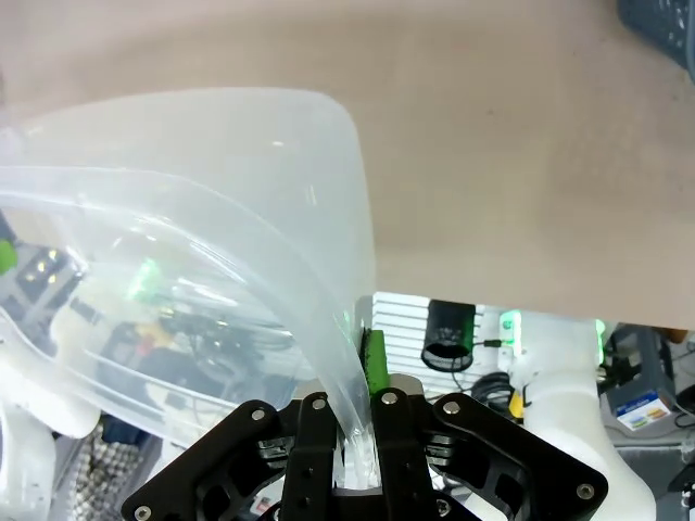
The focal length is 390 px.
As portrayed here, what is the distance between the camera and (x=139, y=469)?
5.772 feet

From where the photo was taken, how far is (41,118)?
0.375 metres

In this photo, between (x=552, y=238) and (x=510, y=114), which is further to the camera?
(x=552, y=238)

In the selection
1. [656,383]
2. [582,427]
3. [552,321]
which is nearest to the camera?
[582,427]

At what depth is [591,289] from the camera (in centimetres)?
36.1

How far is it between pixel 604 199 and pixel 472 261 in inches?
5.66

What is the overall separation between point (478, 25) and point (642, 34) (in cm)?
13.0

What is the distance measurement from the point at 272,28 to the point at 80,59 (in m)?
0.234

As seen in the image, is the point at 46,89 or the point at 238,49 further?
the point at 46,89

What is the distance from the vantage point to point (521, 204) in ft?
1.058

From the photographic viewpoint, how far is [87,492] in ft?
4.612

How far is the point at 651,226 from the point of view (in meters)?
0.293

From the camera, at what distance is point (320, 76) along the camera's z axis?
0.951ft

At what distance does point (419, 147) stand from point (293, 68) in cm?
12.2

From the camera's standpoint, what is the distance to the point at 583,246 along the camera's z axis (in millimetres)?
332

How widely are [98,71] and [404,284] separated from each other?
1.340 feet

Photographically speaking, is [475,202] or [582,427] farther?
[582,427]

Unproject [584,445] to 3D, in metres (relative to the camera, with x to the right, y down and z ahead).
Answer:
(0.278, 0.208, 0.372)

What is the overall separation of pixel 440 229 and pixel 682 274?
0.918 ft

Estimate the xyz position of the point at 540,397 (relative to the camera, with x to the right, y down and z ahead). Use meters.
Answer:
(0.247, 0.166, 0.448)

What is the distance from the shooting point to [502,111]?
0.272 m

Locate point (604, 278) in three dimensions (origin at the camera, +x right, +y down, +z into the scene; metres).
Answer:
(0.265, 0.010, 0.348)

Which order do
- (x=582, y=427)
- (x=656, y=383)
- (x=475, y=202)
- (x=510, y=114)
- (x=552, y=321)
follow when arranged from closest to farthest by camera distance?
(x=510, y=114) < (x=475, y=202) < (x=582, y=427) < (x=552, y=321) < (x=656, y=383)
